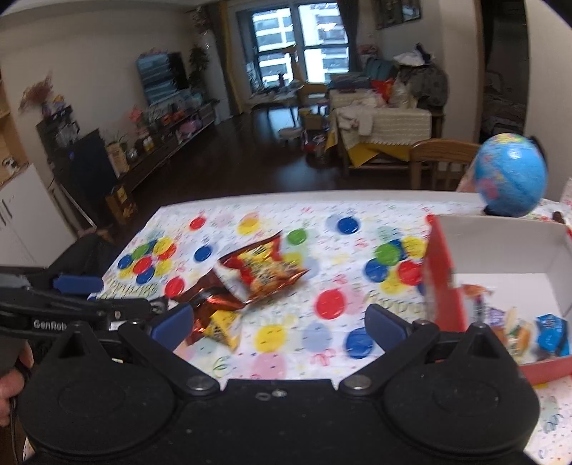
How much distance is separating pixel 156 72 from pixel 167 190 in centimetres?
194.4

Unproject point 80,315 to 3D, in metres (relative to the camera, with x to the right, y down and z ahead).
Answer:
(-0.125, 0.044, 0.127)

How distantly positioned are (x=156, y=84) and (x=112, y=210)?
2094 mm

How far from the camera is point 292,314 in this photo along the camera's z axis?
36.3 centimetres

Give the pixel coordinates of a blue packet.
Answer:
(552, 331)

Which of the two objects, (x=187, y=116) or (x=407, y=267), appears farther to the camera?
(x=187, y=116)

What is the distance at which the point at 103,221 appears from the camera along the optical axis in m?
1.983

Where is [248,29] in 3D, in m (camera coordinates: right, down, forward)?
(-0.570, -3.790, 3.565)

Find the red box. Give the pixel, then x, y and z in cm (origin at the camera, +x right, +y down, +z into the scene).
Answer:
(501, 258), at (34.7, 2.2, 31.3)

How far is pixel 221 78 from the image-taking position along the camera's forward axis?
3.928 metres

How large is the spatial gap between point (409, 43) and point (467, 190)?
2.241 m

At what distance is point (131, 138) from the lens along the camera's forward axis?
258.5cm

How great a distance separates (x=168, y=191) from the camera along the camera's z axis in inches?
96.51

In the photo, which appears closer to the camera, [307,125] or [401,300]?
[401,300]

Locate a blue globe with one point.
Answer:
[511, 179]

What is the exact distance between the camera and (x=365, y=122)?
5.422 feet

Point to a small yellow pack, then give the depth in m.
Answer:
[222,326], 0.318 m

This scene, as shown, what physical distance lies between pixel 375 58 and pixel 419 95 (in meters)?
2.520

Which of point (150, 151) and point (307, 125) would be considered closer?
point (150, 151)

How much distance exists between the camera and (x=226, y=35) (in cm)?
347.7

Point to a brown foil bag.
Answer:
(211, 304)

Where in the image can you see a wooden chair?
(440, 161)

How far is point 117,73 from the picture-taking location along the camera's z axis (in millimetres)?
2180
